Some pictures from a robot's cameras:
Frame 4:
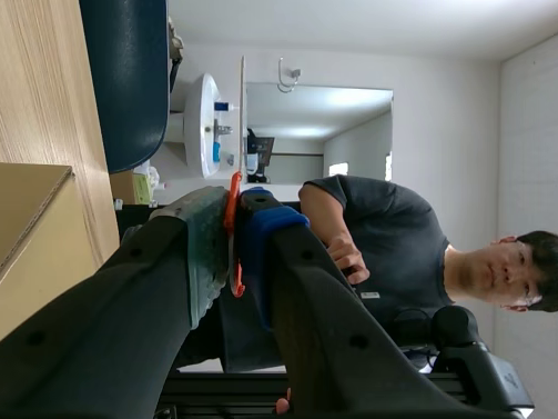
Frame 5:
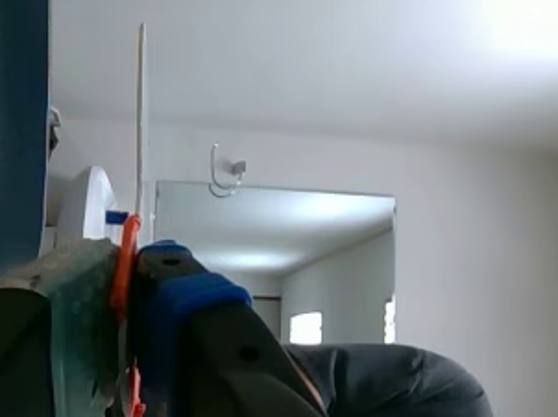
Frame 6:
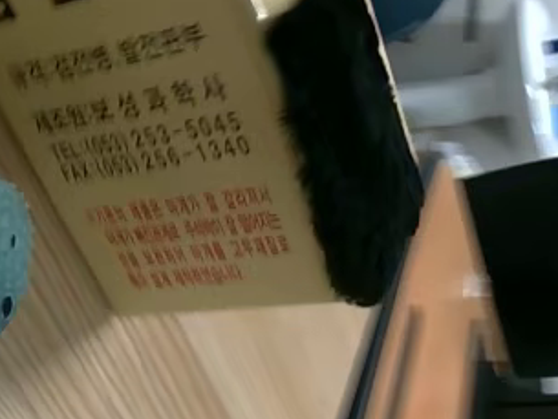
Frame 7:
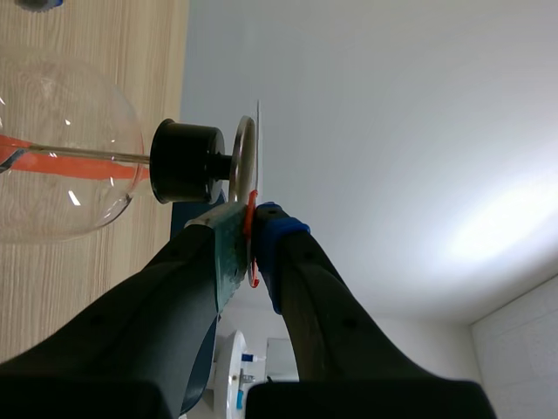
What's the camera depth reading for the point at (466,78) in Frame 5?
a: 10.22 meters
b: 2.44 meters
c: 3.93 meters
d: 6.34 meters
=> b
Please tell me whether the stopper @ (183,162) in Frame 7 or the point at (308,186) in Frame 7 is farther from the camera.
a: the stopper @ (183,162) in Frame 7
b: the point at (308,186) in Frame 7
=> b
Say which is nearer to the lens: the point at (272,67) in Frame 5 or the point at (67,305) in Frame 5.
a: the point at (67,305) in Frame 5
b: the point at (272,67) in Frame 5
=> a
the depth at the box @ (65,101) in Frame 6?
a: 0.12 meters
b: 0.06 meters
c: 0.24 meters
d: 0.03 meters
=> c
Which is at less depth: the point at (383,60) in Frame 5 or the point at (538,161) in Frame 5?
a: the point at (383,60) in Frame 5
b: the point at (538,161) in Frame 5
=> a
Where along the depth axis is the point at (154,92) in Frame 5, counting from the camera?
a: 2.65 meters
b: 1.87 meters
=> a
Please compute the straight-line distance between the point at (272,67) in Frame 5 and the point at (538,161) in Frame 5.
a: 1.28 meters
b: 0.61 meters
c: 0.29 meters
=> a
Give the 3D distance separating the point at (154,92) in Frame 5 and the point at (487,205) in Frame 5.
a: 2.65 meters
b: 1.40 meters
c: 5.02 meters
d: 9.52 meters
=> b
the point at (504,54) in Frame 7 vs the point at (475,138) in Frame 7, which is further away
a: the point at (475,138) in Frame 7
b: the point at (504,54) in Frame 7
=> a
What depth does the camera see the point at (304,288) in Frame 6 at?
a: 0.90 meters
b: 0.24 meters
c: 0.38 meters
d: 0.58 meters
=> b
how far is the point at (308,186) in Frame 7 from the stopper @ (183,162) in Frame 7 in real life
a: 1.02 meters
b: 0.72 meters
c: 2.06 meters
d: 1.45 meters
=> d
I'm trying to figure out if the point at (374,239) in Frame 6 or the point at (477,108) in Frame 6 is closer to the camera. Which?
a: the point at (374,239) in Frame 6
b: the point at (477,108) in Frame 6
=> a
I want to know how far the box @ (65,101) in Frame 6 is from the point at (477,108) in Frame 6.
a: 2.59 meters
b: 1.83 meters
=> a
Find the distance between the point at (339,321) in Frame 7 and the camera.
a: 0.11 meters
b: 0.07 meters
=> b
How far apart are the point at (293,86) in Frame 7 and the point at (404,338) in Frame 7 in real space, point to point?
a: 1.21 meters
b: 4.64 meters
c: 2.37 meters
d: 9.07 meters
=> c
